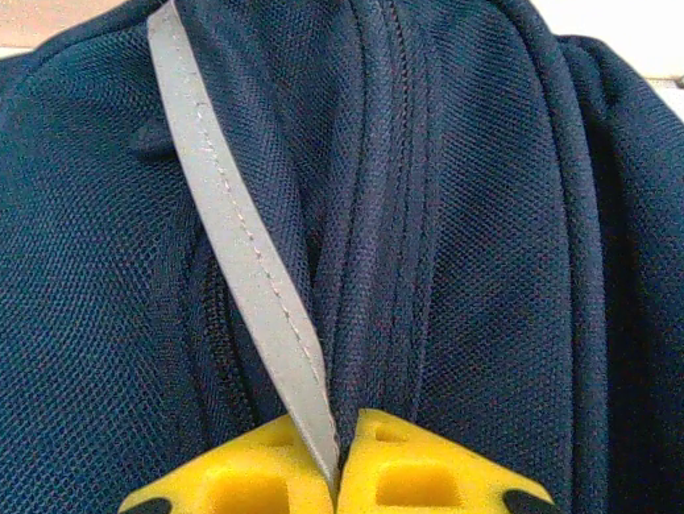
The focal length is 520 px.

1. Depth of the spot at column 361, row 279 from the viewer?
Looks like 8.0 cm.
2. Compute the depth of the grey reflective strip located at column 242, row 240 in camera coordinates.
About 8.4 cm.
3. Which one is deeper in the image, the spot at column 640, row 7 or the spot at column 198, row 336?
The spot at column 640, row 7 lies farther out.
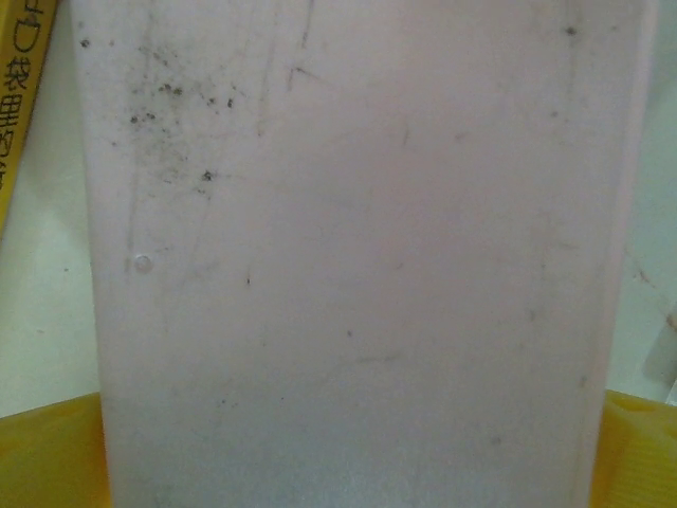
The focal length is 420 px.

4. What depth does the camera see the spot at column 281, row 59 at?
About 6.3 cm.
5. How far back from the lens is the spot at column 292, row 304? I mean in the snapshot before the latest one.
8.0 cm from the camera.
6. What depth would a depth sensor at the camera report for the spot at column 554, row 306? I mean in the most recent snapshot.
Approximately 6.7 cm.
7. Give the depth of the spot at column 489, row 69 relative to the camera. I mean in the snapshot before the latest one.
Around 10.4 cm.
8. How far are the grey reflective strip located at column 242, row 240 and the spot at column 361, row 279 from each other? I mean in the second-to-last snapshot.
Estimated: 2.0 cm.
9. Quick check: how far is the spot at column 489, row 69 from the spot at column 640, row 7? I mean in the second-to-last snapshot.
Just about 61.6 cm.
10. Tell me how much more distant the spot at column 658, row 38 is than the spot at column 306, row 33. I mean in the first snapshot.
Approximately 54.1 cm.
